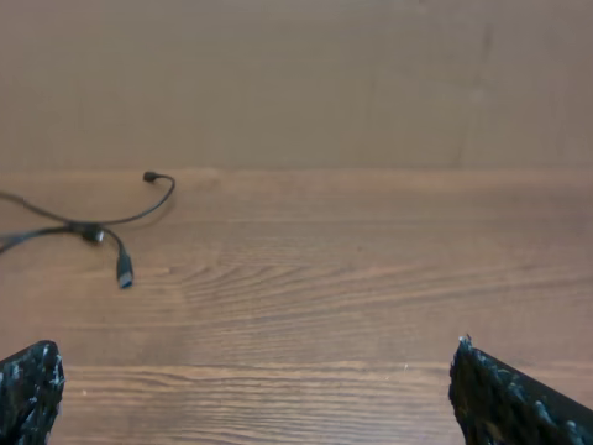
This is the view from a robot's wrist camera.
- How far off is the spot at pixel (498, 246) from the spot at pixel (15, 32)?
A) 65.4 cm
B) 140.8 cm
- A
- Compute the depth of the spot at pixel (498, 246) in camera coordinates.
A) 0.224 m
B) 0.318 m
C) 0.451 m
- C
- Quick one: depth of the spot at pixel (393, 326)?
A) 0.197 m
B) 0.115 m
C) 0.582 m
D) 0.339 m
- D
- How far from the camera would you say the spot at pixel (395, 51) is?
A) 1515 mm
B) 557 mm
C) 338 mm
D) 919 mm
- B
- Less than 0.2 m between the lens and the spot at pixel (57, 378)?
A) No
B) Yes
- B
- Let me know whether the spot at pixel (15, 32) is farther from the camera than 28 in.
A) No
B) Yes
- A
